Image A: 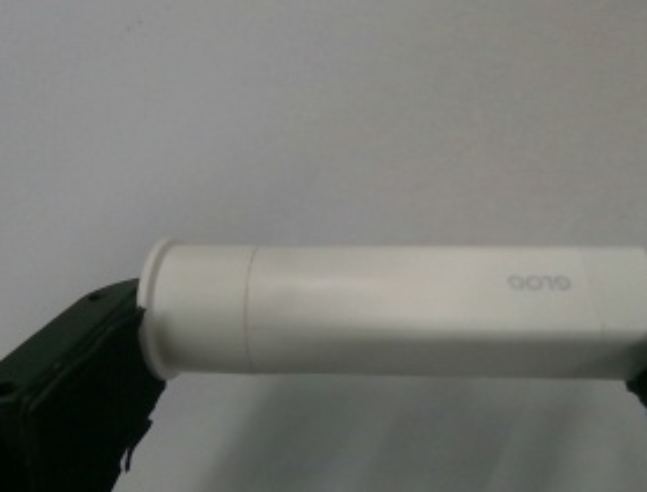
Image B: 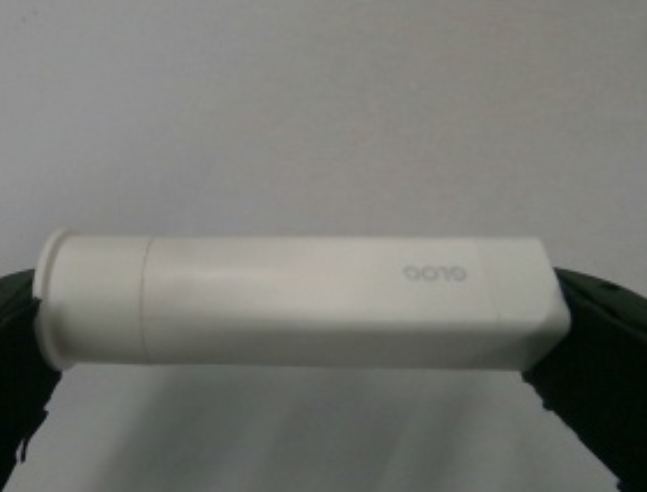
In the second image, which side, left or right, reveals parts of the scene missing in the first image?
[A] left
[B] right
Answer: [B]
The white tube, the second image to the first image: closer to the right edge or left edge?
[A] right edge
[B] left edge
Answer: [A]
